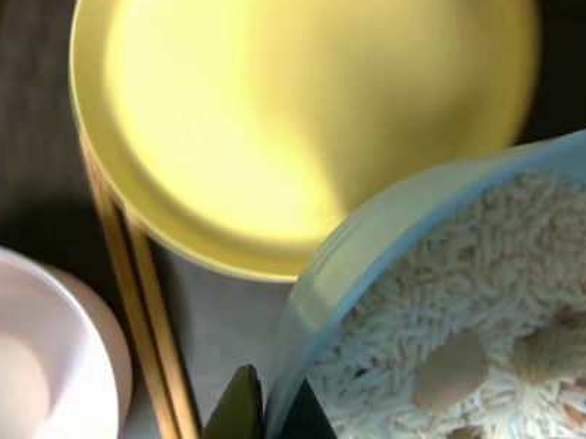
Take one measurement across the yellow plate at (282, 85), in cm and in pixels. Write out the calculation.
Real span: about 18.5 cm
Edges: (80, 125), (517, 125)
Span in pixels = 517 - 80 = 437 px
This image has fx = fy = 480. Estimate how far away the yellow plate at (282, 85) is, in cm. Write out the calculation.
Distance = focal length * real span / span in pixels = 480 * 18.5 / 437 = 20.3 cm
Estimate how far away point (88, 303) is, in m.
0.204
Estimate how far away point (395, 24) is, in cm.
20.8
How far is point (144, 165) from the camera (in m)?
0.214
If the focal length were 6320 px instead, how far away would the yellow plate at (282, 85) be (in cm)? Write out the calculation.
Distance = focal length * real span / span in pixels = 6320 * 18.5 / 437 = 267.6 cm
